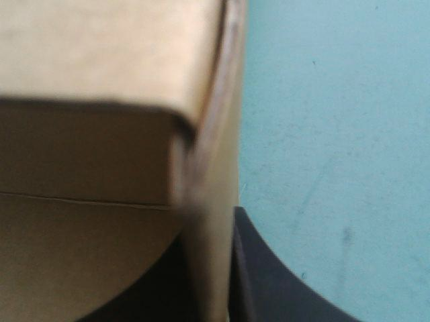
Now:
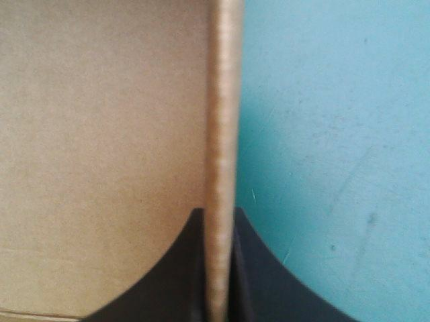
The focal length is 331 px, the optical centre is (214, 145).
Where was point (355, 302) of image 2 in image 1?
out of view
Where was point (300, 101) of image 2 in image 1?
[254, 112]
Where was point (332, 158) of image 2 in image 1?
[292, 167]
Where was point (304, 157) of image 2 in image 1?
[260, 166]
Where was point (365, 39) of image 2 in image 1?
[314, 60]
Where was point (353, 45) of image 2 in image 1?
[302, 65]
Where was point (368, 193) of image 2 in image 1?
[338, 204]
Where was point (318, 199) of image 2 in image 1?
[280, 213]
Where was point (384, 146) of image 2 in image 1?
[348, 153]
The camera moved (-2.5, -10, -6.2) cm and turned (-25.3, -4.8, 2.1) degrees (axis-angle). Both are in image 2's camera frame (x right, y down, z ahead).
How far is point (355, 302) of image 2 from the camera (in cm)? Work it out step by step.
In image 1: out of view, so can't triangulate
Depth by eye ≈ 26.8 cm
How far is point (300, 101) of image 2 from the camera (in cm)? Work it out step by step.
In image 1: (254, 112)
Lens distortion: small
Without the rotation = (254, 112) rotated by (25.3, 4.8, -2.1) degrees = (287, -58)
Parallax in y = -58 − 101 = -159 px
Pixels from centre = -58 − 145 = -203 px
Depth = (focal length × move down − pixels from centre × move ahead) / parallax = (331 × (-10) − (-203) × (-6.2)) / (-159) = (-3310 − 1258.6) / (-159) = -4568.6 / (-159) = 28.7 cm
